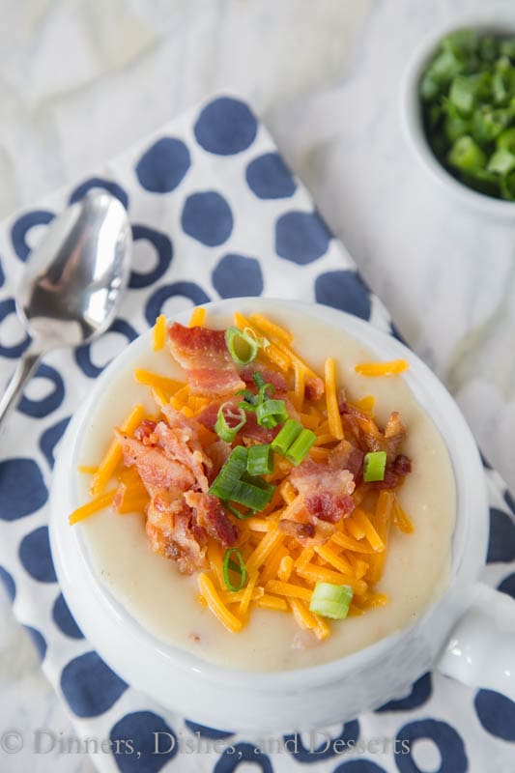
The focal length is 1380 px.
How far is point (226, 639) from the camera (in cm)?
37.0
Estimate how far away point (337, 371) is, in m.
0.406
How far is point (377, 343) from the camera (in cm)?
41.5
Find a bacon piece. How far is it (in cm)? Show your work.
Position in the image: (184, 443)
Opposite edges: (162, 408), (208, 488)
Span in the image = sqrt((208 - 162)^2 + (488 - 408)^2) = 92 px
Physical span: about 2.5 cm
Distance = focal length * physical span / span in the image = 1380 * 2.5 / 92 = 37.5 cm
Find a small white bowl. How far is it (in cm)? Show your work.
Position in the image: (298, 685)
Opposite edges: (100, 654), (483, 500)
Span in the image = sqrt((483 - 100)^2 + (654 - 500)^2) = 413 px
Physical span: about 11.6 cm
Distance = focal length * physical span / span in the image = 1380 * 11.6 / 413 = 38.8 cm
